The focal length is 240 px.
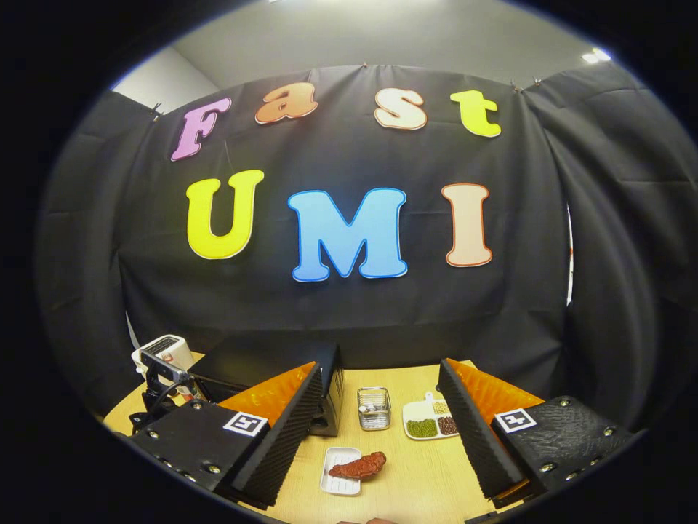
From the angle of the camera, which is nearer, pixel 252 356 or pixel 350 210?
pixel 252 356

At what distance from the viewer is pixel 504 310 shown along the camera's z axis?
62.4 centimetres

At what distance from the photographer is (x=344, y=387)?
59.0 cm

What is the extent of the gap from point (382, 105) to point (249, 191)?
51.3 centimetres

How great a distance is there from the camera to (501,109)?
0.554 metres

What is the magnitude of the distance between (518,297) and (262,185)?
0.901m

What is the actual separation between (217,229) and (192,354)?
1.717 feet

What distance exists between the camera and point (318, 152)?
60.7 cm

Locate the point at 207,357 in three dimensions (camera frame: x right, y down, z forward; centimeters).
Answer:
(-35.4, 25.6, 44.6)

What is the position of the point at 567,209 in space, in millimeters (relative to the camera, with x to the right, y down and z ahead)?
(759, -224, 527)

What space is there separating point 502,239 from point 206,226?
930 mm

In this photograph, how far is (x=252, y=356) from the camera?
0.472m

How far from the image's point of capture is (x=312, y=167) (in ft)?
2.011

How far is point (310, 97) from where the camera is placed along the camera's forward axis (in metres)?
0.588

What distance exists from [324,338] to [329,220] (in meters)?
0.393

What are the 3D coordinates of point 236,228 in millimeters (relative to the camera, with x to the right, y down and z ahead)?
(-338, -112, 633)

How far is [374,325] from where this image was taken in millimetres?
655

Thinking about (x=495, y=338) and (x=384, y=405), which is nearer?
(x=384, y=405)

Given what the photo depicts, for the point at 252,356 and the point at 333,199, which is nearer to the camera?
the point at 252,356

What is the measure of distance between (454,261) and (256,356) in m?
0.598

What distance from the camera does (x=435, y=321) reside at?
643mm
